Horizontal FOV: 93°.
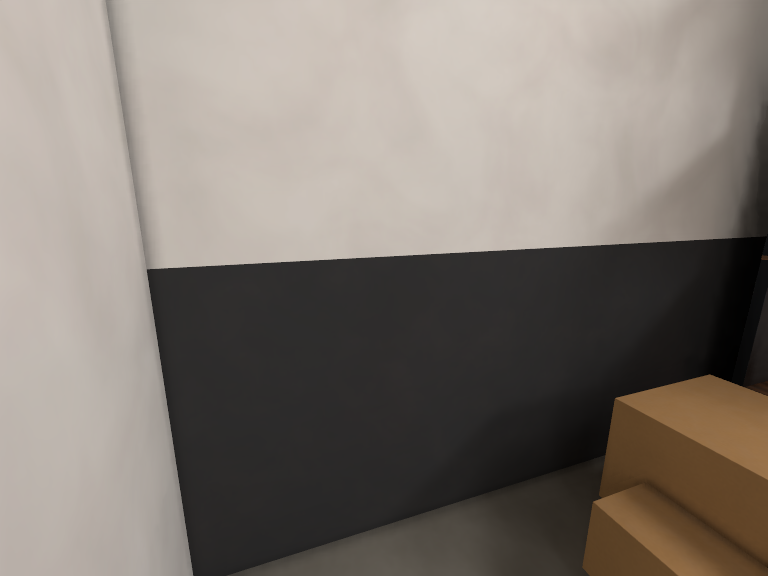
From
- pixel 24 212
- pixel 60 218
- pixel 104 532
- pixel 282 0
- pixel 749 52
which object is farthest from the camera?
pixel 749 52

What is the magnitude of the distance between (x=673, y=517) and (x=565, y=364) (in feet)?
1.820

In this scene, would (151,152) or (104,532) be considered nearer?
(104,532)

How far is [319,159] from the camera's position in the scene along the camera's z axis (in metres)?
0.917

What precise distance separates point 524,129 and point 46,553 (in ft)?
4.288

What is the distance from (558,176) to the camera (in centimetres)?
118.5

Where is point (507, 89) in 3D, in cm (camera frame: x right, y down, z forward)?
(35.8, -57.5, 105.4)

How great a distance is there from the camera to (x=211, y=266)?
0.885 metres

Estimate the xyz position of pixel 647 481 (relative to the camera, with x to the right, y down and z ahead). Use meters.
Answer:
(0.741, 0.544, 1.024)

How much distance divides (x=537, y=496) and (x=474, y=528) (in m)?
0.305

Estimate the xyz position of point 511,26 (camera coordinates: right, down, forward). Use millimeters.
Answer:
(356, -730, 1016)

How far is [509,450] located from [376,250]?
3.121ft

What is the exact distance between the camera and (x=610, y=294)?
1390mm

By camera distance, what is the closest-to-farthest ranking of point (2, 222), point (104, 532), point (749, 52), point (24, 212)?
point (2, 222)
point (24, 212)
point (104, 532)
point (749, 52)

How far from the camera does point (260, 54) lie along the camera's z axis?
0.824 metres

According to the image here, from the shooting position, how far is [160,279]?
2.800 ft

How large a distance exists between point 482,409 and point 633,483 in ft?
1.524

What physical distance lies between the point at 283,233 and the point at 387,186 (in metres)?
0.307

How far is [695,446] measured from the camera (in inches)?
35.51

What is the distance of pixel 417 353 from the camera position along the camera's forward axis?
1.146m

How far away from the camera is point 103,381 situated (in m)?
0.560

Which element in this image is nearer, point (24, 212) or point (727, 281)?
point (24, 212)

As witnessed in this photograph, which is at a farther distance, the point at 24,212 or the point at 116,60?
the point at 116,60
